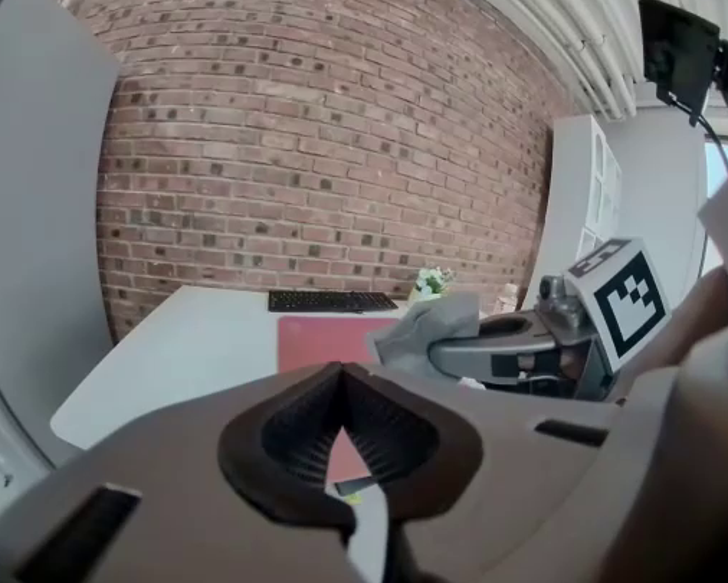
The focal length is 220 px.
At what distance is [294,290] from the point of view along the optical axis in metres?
0.76

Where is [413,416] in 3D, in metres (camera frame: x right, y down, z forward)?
(0.017, 0.043, 0.070)

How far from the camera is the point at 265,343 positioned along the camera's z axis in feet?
1.53

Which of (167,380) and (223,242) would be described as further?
(223,242)

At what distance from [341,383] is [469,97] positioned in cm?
120.6

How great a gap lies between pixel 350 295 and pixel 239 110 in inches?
29.09

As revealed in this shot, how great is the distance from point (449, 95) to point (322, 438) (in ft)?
3.73

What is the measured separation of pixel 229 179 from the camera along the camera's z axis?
54.2 centimetres

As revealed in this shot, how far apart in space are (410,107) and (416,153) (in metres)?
0.19

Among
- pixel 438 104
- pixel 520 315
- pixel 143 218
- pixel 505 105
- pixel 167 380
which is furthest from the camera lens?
pixel 505 105

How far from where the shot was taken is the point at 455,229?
930 mm

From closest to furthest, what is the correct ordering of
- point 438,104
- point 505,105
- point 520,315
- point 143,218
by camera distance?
point 520,315
point 143,218
point 438,104
point 505,105

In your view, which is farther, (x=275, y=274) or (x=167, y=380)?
(x=275, y=274)

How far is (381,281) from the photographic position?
34.90 inches

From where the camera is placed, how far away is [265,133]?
524 millimetres

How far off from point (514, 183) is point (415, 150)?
680 mm

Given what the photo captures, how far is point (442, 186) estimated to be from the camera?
32.50 inches

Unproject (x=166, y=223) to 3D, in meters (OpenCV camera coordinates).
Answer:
(-0.641, -0.201, 0.512)

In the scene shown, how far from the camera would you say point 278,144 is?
55.4 centimetres

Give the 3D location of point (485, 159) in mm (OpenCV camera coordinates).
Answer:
(600, -608, 856)

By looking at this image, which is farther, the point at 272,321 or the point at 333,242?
the point at 333,242

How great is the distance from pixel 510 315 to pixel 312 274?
662mm

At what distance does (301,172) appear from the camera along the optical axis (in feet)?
2.02
